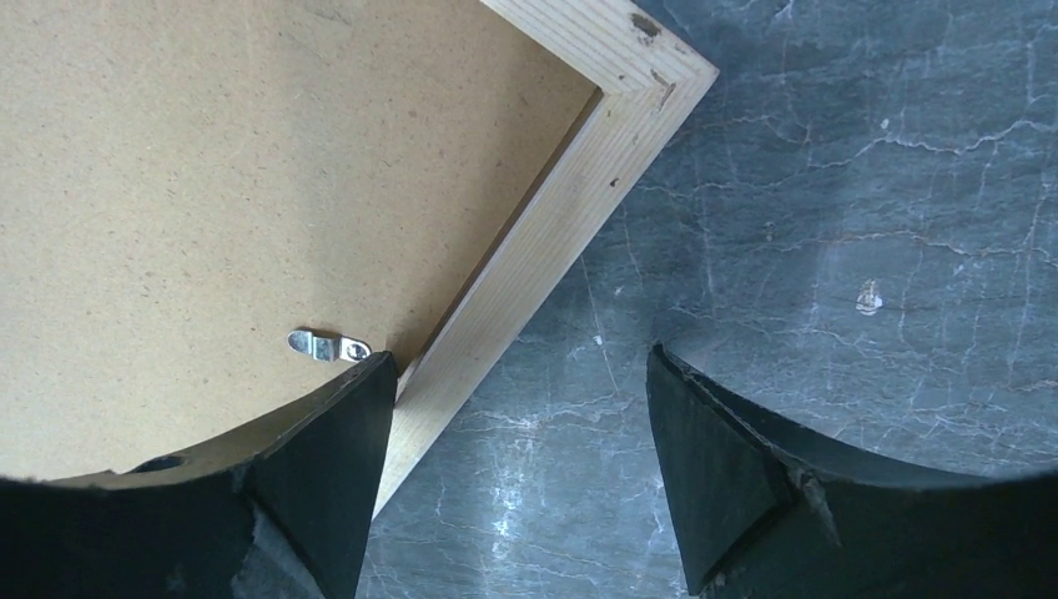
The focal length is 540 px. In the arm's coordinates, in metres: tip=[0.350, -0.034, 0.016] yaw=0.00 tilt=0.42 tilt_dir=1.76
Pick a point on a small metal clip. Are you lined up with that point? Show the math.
Small metal clip: at (325, 346)
Going straight down, the gripper lands at: (523, 344)
Error right in the picture ≈ -0.054 m
Error up in the picture ≈ 0.004 m
Picture right, in the arm's axes = (cos(yaw), sin(yaw)) = (cos(0.00), sin(0.00)) = (1.000, 0.000)
Picture up, in the arm's axes = (-sin(yaw), cos(yaw)) = (0.000, 1.000)
Move = error right · picture right + error up · picture up = -0.054 · (1.000, 0.000) + 0.004 · (0.000, 1.000) = (-0.054, 0.004) m
Goal = tip + move = (0.350, -0.034) + (-0.054, 0.004) = (0.296, -0.030) m
Length of the move = √((-0.054)² + 0.004²) = 0.054 m
Lined up (within 0.02 m)? 0.054 ≥ 0.02, so no
